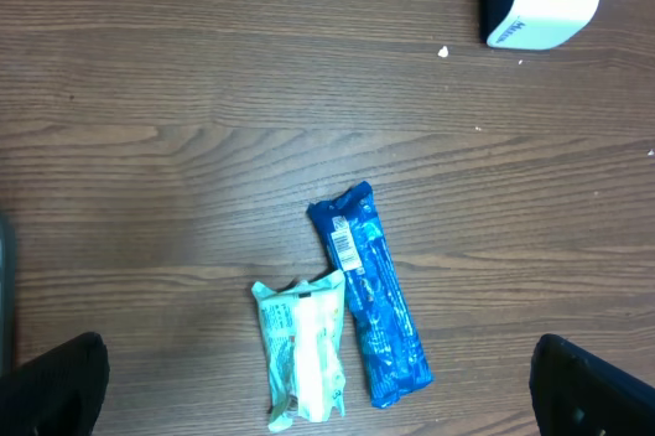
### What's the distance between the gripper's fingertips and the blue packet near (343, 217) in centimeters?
Around 26.0 centimeters, I'd say.

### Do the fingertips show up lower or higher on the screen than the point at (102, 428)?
The fingertips are higher in the picture.

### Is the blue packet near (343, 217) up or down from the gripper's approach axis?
It's down in the gripper's frame.

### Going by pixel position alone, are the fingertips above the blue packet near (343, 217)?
No.

